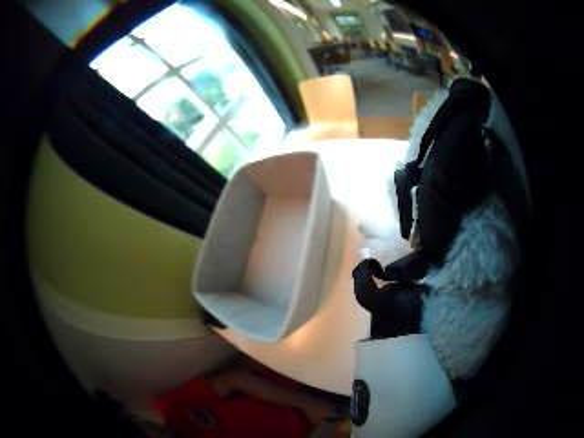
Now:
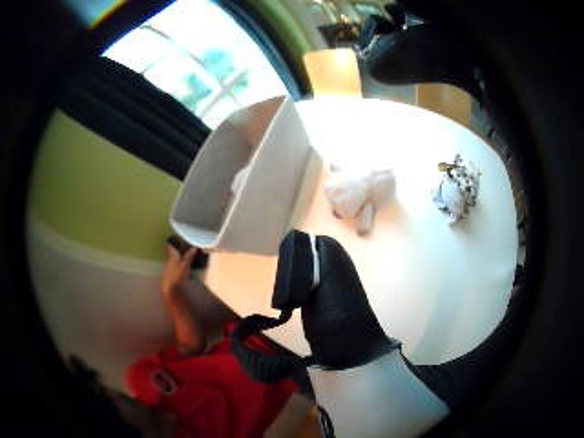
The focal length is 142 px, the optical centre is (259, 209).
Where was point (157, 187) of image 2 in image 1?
[167, 243]
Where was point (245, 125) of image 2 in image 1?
[261, 174]
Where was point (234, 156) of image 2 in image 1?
[250, 207]
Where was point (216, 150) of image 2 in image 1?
[233, 203]
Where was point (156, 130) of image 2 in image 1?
[157, 173]
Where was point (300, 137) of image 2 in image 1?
[328, 198]
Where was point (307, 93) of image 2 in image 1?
[301, 121]
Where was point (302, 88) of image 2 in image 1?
[294, 114]
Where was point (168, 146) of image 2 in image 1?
[172, 192]
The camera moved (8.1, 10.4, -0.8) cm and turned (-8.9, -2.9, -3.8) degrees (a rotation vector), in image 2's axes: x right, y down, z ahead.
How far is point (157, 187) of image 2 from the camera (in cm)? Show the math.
Same point in image 1: (167, 243)
Lens distortion: too large to triangulate
Depth by eye ≈ 42.1 cm
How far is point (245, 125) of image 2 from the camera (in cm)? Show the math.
Same point in image 1: (261, 174)
Lens distortion: too large to triangulate
Depth by eye ≈ 41.2 cm
